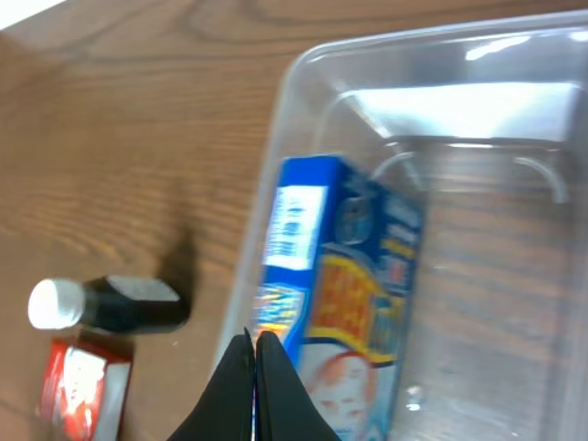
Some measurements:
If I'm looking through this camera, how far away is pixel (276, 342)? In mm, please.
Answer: The camera is 90 mm from pixel (276, 342).
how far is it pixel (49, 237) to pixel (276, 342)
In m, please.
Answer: Somewhere around 0.445 m.
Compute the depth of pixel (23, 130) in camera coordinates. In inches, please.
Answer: Roughly 20.5 in from the viewpoint.
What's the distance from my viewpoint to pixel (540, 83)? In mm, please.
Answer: Estimated at 193 mm.
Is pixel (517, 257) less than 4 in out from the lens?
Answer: no
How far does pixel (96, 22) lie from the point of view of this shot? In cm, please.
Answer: Approximately 47.6 cm.
